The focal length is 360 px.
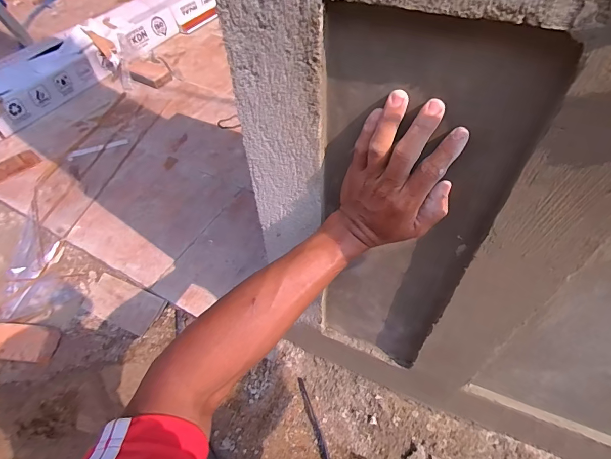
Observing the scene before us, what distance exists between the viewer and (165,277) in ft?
2.977

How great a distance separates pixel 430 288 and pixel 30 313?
3.159ft

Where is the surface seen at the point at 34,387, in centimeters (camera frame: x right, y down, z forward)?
(-58.5, 34.2, 79.8)

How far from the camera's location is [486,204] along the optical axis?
34.3cm

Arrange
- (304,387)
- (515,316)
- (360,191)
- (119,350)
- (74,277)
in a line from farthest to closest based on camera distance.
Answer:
1. (74,277)
2. (119,350)
3. (304,387)
4. (515,316)
5. (360,191)

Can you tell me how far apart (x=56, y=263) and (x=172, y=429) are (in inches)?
34.84

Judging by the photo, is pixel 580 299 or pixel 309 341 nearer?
pixel 580 299

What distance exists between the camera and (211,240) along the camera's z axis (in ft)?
3.182

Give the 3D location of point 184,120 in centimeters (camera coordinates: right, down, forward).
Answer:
(-42.5, -38.5, 128.0)

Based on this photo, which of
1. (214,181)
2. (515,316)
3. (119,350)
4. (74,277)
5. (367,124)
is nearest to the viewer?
(367,124)

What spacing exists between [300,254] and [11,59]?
1.418 metres

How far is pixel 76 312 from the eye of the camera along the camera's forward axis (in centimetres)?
91.1

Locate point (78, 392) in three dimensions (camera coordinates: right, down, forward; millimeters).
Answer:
(-471, 339, 765)

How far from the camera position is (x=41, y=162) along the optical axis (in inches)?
46.05

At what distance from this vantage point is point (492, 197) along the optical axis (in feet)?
1.101

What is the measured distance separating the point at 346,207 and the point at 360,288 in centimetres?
19.3

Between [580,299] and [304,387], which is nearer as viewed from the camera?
[580,299]

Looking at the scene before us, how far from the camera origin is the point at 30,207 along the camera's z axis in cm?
105.0

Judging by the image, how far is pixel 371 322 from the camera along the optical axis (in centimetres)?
60.7

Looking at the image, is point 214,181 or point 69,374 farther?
point 214,181

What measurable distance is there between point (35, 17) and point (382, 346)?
2168 millimetres

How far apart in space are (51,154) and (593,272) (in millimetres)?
1415

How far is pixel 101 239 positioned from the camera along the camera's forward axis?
98.2 cm
